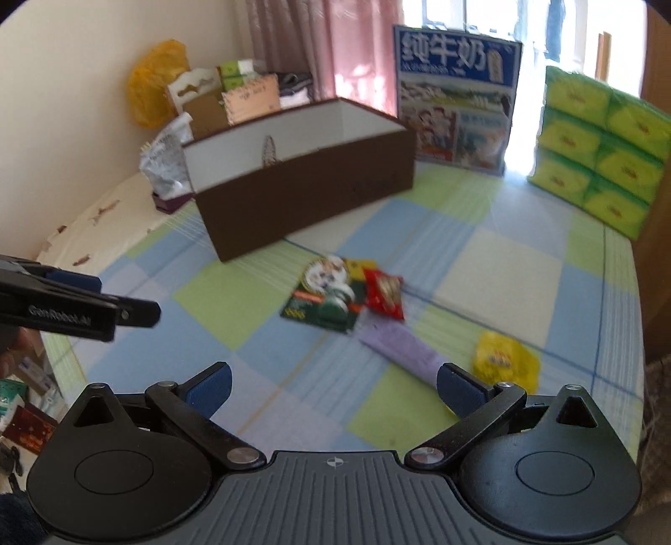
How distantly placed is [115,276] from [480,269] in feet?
1.823

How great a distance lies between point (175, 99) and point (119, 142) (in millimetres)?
446

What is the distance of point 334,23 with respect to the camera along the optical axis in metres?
1.199

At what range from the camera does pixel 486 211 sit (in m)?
0.453

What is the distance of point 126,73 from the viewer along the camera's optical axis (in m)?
1.109

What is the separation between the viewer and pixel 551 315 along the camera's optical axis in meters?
0.313

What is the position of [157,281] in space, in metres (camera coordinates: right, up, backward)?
(-0.258, 0.011, -0.413)

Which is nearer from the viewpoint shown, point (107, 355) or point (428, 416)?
point (428, 416)

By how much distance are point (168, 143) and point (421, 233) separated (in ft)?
3.734

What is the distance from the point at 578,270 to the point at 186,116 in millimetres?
1346

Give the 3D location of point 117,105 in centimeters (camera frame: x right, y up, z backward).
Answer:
(-116.0, 99.0, -117.3)

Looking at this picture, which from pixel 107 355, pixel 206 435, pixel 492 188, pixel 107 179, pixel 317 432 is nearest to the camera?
pixel 206 435

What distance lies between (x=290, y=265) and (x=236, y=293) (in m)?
0.079

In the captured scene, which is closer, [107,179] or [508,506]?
[508,506]

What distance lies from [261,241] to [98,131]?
1.560 metres

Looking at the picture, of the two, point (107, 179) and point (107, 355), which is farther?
point (107, 179)

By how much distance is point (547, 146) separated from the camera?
44.2 centimetres

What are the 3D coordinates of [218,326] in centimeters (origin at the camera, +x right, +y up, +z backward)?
(-13.4, -4.4, -35.0)

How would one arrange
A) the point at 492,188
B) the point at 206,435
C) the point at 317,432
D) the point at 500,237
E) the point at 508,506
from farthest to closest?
the point at 492,188, the point at 500,237, the point at 317,432, the point at 206,435, the point at 508,506

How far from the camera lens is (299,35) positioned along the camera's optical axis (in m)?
1.390

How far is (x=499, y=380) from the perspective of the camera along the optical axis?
0.260 m

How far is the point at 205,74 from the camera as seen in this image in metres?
1.286

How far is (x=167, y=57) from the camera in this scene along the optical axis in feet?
3.677
